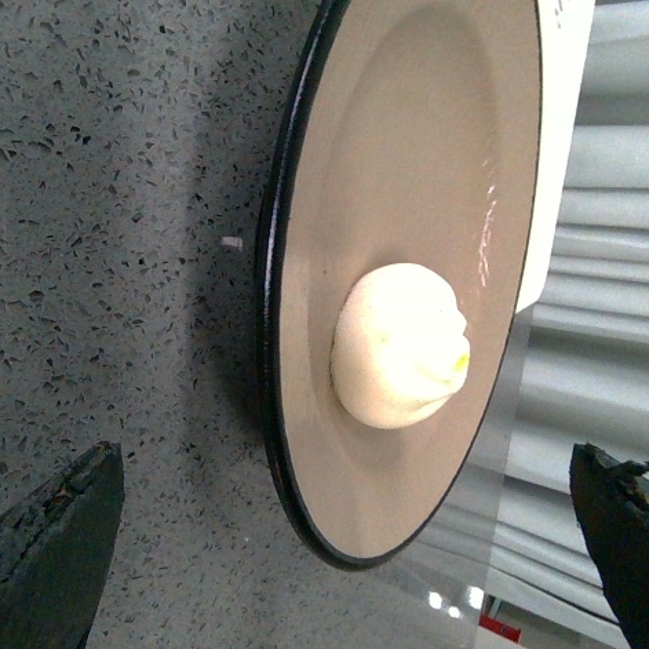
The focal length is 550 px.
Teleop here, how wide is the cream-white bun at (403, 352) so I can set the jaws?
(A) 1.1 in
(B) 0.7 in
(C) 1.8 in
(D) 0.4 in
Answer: (C)
